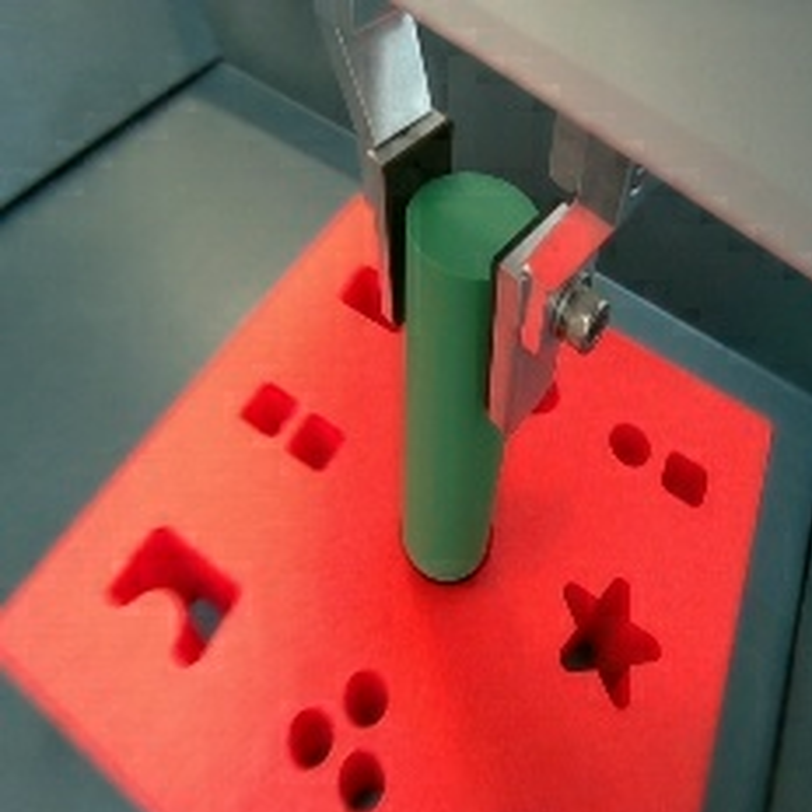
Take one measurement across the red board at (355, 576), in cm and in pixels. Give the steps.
Actual size: about 23.2 cm
Opposite edges: (127, 462), (710, 754)
Size in pixels = sqrt((710 - 127)^2 + (754 - 462)^2) = 652 px
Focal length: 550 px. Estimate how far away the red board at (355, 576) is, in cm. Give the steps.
Distance from the camera = focal length * actual size / size in pixels = 550 * 23.2 / 652 = 19.6 cm
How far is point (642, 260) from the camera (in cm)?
34.2
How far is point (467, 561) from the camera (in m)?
0.191
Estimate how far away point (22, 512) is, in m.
0.262
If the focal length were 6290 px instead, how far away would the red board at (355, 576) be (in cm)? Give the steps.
Distance from the camera = focal length * actual size / size in pixels = 6290 * 23.2 / 652 = 223.8 cm
